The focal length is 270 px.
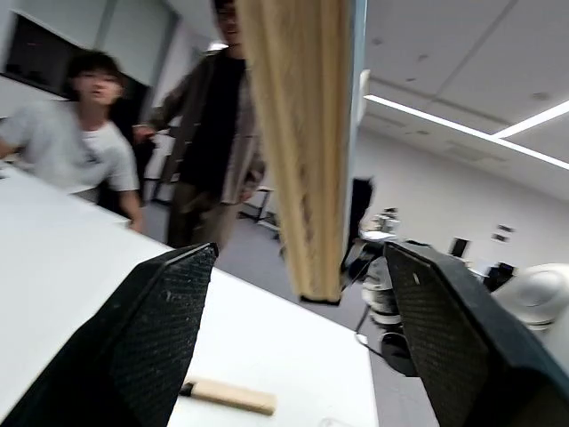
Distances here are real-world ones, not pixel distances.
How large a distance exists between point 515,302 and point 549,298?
0.029 m

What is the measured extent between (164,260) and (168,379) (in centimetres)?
3.0

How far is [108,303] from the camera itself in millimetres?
58

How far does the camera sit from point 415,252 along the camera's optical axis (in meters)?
0.078

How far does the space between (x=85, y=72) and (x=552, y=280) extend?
4.423 ft

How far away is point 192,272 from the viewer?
8.2 centimetres

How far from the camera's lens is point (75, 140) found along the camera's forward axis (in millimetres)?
1016

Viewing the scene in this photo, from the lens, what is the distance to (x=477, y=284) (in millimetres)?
63

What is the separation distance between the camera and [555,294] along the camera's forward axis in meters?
0.241

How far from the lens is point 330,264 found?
16.8 cm

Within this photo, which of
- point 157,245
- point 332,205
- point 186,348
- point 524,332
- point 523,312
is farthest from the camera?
point 157,245

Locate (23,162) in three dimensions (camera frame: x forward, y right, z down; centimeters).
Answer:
(98.3, -98.7, -25.0)

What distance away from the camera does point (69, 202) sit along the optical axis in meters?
0.766

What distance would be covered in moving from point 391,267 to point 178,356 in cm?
7.3

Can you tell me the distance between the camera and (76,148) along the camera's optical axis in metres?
1.022

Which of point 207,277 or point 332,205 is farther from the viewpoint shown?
point 332,205

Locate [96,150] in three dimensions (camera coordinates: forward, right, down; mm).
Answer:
(1054, -761, -310)

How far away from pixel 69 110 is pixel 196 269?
129.9 cm

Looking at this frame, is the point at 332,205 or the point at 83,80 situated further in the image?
the point at 83,80

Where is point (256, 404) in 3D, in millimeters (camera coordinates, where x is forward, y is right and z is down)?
(357, -46, 230)

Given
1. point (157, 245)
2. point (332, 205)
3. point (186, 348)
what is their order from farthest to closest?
point (157, 245), point (332, 205), point (186, 348)

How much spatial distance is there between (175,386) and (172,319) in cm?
1.9

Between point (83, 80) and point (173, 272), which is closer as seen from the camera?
point (173, 272)
